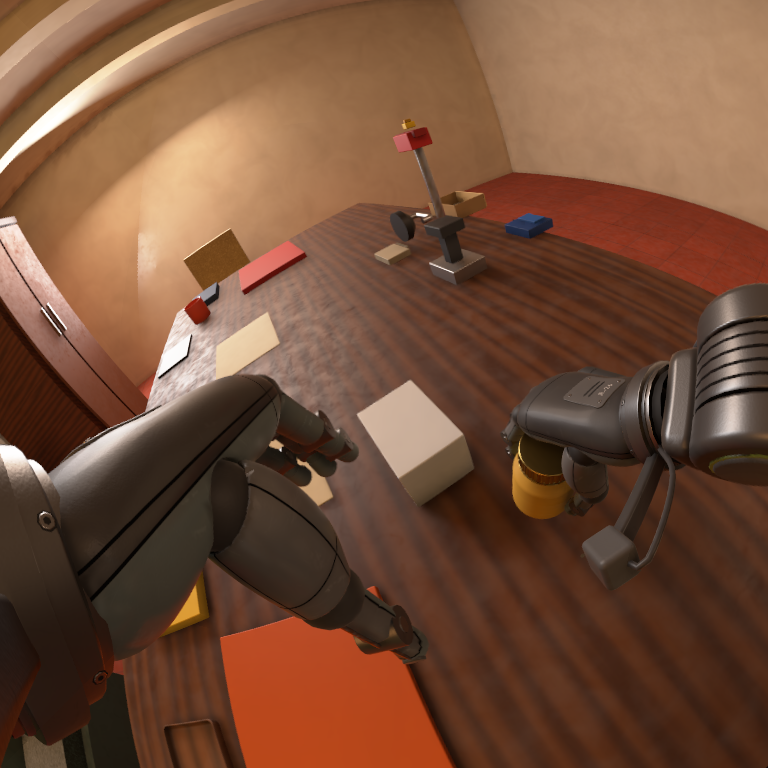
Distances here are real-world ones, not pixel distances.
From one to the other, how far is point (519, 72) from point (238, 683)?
539.9 cm

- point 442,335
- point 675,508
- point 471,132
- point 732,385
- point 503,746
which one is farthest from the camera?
point 471,132

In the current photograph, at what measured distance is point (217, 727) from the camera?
23.6 cm

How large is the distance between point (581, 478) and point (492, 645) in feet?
0.687

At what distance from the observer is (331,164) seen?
3314 mm

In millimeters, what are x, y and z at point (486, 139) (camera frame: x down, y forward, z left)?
(-3518, 3824, -1475)

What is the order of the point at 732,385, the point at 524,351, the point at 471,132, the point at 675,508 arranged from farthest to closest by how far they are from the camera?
the point at 471,132
the point at 524,351
the point at 675,508
the point at 732,385

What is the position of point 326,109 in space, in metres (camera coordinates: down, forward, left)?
(-3.118, 2.916, 0.653)

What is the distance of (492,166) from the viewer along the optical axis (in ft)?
13.433

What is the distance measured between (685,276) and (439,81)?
151.40 inches

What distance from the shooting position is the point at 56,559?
0.030m

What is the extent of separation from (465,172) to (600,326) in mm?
4576

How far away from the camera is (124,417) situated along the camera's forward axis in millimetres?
2374

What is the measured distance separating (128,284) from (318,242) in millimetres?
2984

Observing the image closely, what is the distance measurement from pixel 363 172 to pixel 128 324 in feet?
10.996

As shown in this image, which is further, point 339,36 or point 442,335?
point 339,36

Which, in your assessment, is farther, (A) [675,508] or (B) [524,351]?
(B) [524,351]

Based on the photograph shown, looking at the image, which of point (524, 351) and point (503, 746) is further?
point (524, 351)

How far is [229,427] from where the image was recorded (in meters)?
0.091

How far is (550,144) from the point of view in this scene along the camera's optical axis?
3.303 meters

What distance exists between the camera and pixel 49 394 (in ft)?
5.564

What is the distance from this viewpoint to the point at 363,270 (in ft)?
3.416

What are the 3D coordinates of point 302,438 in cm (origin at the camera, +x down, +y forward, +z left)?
(2.8, 17.2, 4.3)
